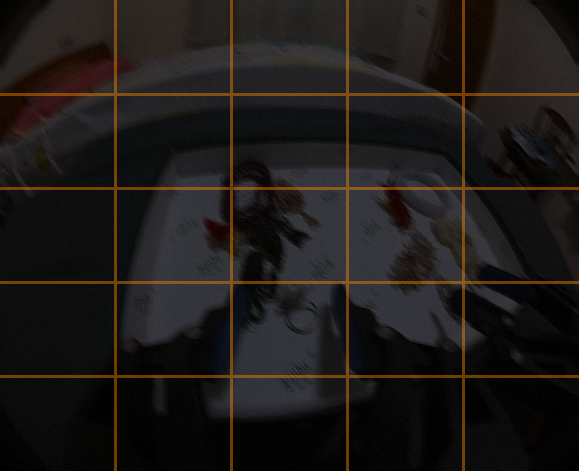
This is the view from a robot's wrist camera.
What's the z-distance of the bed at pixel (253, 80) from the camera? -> 36.1cm
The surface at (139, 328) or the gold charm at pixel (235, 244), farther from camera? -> the gold charm at pixel (235, 244)
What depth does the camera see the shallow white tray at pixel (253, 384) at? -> 10.0cm
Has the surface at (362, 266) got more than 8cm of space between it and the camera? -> yes
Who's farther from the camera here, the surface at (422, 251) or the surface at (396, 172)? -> the surface at (396, 172)
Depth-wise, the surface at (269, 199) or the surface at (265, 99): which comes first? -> the surface at (269, 199)
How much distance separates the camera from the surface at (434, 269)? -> 15.1cm
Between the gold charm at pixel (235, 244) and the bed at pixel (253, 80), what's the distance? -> 37.5cm
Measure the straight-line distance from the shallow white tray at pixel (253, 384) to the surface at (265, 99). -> 45.0cm
